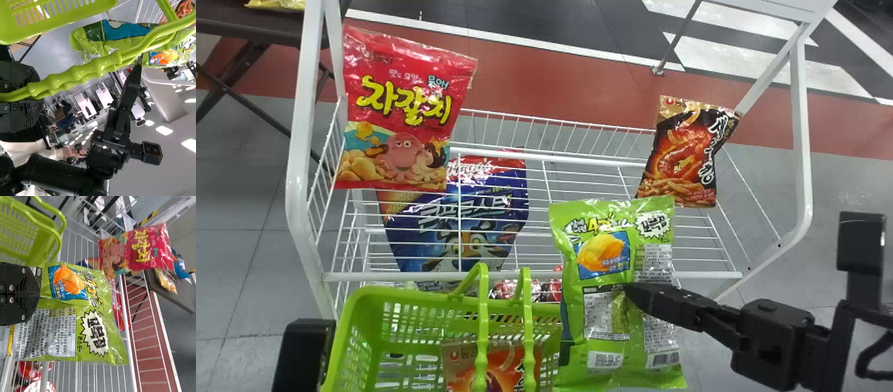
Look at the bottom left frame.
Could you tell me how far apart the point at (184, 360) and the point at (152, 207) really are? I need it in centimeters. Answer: around 239.6 centimeters
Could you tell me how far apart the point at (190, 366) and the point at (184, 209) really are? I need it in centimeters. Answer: around 236.0 centimeters
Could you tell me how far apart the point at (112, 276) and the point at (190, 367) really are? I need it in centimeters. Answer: around 286.0 centimeters
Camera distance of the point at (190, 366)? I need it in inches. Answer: around 104.1 inches
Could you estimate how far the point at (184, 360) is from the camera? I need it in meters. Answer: around 2.600 meters
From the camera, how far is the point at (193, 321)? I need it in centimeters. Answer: around 358.4 centimeters
